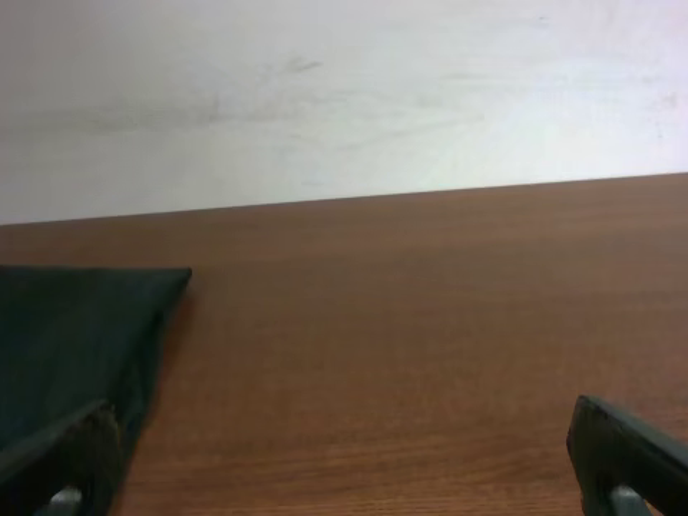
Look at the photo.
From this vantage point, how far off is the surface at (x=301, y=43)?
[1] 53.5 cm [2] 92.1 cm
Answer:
1
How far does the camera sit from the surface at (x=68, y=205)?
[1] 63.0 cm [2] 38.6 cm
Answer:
1
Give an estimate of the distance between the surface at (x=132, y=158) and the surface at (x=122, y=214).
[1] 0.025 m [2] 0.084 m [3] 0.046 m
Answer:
2
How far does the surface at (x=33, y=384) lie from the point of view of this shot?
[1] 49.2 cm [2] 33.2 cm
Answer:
2
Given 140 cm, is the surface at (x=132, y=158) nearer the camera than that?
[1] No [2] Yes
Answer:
2
